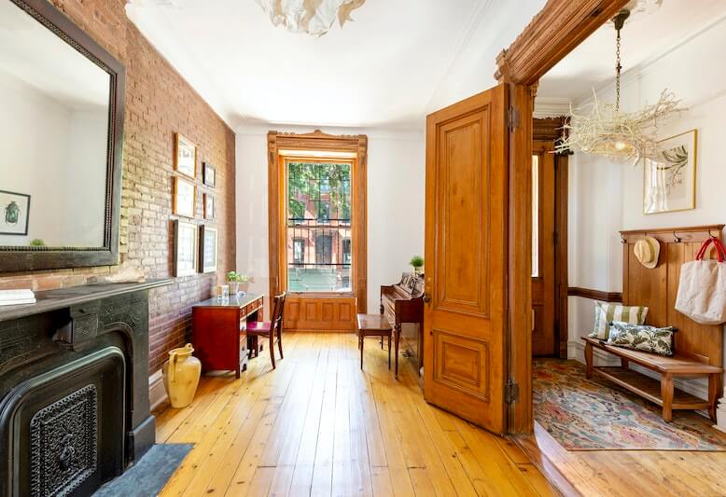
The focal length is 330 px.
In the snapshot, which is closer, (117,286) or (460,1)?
(117,286)

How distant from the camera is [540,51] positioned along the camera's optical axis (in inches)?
82.0

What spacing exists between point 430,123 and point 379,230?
9.11 ft

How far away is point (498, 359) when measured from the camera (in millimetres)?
2422

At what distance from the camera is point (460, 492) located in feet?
6.24

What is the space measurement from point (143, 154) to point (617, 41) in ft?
14.2

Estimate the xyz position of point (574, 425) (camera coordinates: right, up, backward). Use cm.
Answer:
(177, -148, -272)

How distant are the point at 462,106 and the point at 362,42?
1280 mm

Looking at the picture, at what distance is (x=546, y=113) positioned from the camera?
14.0 ft

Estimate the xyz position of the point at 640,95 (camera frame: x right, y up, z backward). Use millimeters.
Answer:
(2954, 1628, -3465)

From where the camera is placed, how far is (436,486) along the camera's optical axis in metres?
1.95

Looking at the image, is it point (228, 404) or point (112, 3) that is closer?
point (112, 3)

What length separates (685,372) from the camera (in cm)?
269

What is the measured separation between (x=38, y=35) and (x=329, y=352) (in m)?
3.99

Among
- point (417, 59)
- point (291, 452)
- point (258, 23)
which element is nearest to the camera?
point (291, 452)

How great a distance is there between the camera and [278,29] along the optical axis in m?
2.99

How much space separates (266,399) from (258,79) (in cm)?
359

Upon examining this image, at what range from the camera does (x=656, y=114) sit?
8.85ft

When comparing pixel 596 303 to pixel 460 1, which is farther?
pixel 596 303

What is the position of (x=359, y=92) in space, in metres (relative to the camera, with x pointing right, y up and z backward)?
(-0.04, 2.04, -4.25)

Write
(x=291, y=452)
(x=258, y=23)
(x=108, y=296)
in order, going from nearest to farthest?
(x=108, y=296) < (x=291, y=452) < (x=258, y=23)

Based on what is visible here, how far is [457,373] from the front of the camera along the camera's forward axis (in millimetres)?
2729

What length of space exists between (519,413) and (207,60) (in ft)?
14.7
